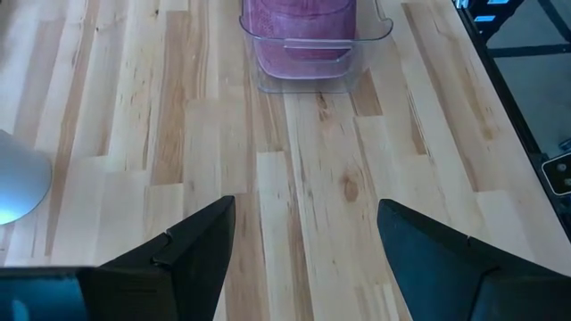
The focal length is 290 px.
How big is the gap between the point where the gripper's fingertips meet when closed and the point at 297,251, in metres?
0.225

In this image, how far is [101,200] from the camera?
0.330 m

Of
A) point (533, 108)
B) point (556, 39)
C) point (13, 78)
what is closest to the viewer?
point (13, 78)

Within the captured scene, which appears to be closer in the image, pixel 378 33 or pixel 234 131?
pixel 234 131

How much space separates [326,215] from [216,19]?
350 millimetres

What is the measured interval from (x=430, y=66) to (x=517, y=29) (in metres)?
1.928

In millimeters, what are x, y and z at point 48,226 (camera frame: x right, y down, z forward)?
(-263, 69, 315)

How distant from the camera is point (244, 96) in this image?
39.8 cm

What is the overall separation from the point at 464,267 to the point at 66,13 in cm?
59.1

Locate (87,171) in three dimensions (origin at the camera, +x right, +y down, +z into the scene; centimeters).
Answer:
(-23.9, 1.0, 34.2)

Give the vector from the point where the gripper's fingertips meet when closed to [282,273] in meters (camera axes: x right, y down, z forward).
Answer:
(-0.016, 0.099, 0.201)

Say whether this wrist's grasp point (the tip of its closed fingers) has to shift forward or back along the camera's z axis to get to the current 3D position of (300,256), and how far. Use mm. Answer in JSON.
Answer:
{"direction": "forward", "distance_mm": 209}

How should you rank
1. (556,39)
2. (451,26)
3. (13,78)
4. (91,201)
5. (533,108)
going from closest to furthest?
(91,201)
(13,78)
(451,26)
(533,108)
(556,39)

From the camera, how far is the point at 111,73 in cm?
40.1

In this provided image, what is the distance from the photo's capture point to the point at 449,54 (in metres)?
0.454

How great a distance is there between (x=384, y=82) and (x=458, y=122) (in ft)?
0.381

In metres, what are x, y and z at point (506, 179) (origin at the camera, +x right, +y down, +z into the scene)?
(0.284, 0.021, 0.372)

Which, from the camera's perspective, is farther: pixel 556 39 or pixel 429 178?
pixel 556 39

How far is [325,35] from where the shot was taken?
0.357m

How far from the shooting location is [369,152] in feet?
1.232

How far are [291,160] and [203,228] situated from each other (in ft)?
0.949

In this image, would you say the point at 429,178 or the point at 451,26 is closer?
the point at 429,178

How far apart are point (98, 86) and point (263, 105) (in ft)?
0.744

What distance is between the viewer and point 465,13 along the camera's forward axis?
0.495 m

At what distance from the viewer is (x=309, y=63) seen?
362 millimetres

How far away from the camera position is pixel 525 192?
0.366 m

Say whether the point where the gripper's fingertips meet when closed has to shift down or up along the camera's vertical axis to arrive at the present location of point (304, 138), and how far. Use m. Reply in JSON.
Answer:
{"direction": "up", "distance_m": 0.051}
